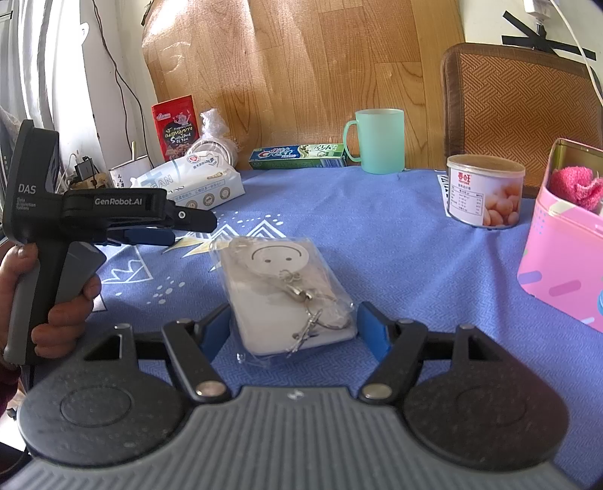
How far does point (247,292) lie from the point of view of this shot? Round it.

5 inches

Find the distance between point (521,123) and the camera. Round it.

12 inches

How far is it from point (366,437) over to point (264,151)? Round it.

22 inches

Please compute the straight-line distance between point (247,292) and point (521,123). Round it.

19 inches

Seen from the camera, which is farther off, point (366,437) or point (264,151)?

Point (264,151)

Can you tell how far point (112,66) is from the camera? Round it.

23 inches

If you measured from the camera, would point (168,287) or point (248,101) be closer?

Point (168,287)

